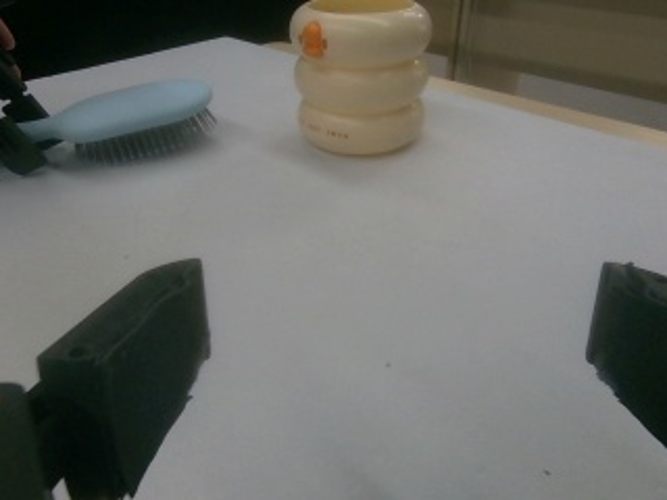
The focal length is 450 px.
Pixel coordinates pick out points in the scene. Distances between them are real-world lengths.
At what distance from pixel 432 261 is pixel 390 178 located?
9.9cm

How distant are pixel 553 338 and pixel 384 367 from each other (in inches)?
3.12

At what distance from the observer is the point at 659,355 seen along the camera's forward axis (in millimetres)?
72

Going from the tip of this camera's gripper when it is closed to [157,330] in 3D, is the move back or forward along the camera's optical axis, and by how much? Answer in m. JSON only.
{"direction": "back", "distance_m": 0.040}

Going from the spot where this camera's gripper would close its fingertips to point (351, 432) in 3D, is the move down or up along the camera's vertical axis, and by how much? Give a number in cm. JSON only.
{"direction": "down", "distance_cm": 6.2}

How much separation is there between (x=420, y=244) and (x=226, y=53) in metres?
0.48

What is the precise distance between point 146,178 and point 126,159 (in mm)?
42

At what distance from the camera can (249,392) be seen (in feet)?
0.61

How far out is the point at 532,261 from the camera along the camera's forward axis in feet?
0.81

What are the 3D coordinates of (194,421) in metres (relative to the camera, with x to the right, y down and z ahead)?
(-0.053, 0.066, 0.175)

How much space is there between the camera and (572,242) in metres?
0.26

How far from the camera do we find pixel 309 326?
0.21 meters

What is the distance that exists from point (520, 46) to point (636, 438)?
70.75 inches

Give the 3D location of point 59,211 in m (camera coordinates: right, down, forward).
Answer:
(-0.179, -0.025, 0.304)

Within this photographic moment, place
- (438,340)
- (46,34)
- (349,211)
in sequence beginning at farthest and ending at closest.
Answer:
(46,34)
(349,211)
(438,340)

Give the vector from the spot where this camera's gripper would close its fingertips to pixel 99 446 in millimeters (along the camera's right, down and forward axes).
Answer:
(-46, 20, -50)

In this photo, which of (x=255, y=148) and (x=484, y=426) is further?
(x=255, y=148)

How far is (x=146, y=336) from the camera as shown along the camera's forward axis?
0.07 metres

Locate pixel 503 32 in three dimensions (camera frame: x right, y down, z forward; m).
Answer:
(0.636, -0.815, 1.656)

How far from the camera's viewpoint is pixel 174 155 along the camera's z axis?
367 mm

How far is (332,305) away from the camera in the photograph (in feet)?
0.74

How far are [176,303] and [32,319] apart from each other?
190 mm

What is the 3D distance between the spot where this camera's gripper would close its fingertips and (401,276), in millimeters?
130

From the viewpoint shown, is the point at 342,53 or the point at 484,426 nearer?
the point at 484,426

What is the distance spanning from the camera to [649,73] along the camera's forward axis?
1.39 m

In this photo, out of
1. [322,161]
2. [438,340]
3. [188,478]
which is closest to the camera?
[188,478]

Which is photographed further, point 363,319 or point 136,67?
point 136,67
